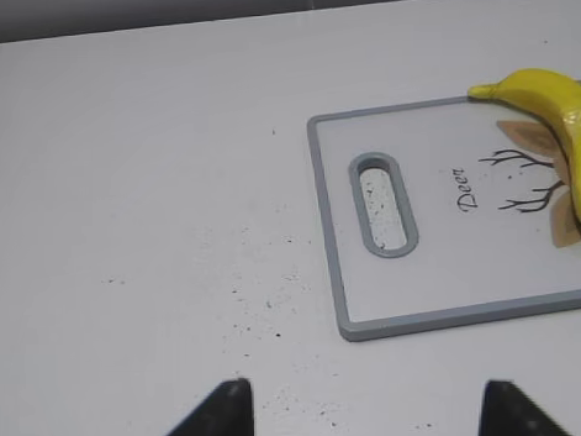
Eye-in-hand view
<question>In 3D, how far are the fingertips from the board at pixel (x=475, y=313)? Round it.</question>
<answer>29 centimeters.</answer>
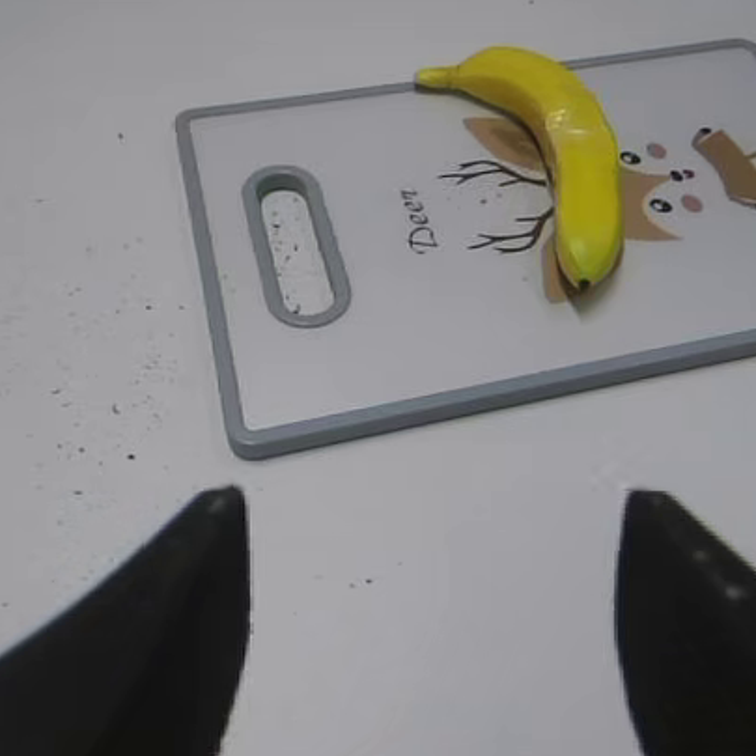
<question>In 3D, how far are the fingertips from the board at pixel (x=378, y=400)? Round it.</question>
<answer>29 centimeters.</answer>
